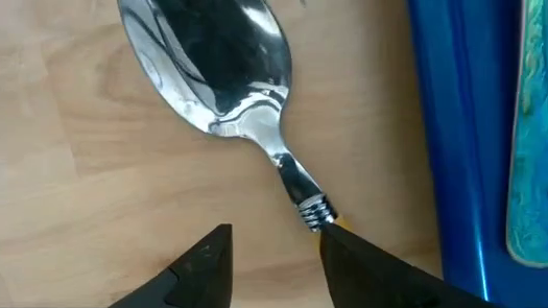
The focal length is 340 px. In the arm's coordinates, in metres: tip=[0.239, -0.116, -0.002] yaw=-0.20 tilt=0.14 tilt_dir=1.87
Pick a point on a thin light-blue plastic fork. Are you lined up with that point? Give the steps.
Thin light-blue plastic fork: at (530, 128)
Going straight down, the gripper lands at: (274, 229)
Gap right in the image ≈ 0.077 m
Gap up in the image ≈ 0.036 m
Image right, in the arm's axes = (cos(yaw), sin(yaw)) = (cos(-0.20), sin(-0.20)) = (0.980, -0.199)
Image up, in the arm's axes = (-sin(yaw), cos(yaw)) = (0.199, 0.980)
Move = gap right × image right + gap up × image up = 0.077 × (0.980, -0.199) + 0.036 × (0.199, 0.980) = (0.083, 0.020) m
New position = tip + move = (0.239, -0.116) + (0.083, 0.020) = (0.322, -0.096) m
Length of the move = √(0.083² + 0.020²) = 0.085 m
Lined up (within 0.02 m)? 0.085 ≥ 0.02, so no
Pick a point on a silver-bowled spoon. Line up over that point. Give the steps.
Silver-bowled spoon: at (219, 64)
Going straight down, the gripper lands at: (274, 229)
Gap right in the image ≈ -0.018 m
Gap up in the image ≈ 0.055 m
Image right, in the arm's axes = (cos(yaw), sin(yaw)) = (cos(-0.20), sin(-0.20)) = (0.980, -0.199)
Image up, in the arm's axes = (-sin(yaw), cos(yaw)) = (0.199, 0.980)
Move = gap right × image right + gap up × image up = -0.018 × (0.980, -0.199) + 0.055 × (0.199, 0.980) = (-0.007, 0.057) m
New position = tip + move = (0.239, -0.116) + (-0.007, 0.057) = (0.232, -0.059) m
Length of the move = √((-0.007)² + 0.057²) = 0.057 m
Lined up before moving (within 0.02 m)? 0.057 ≥ 0.02, so no
